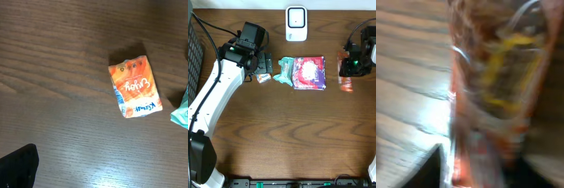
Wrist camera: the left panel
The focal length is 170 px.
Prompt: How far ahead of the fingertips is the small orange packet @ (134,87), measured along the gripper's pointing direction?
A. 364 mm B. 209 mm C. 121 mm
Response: C

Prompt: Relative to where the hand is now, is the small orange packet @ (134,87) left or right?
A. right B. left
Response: A

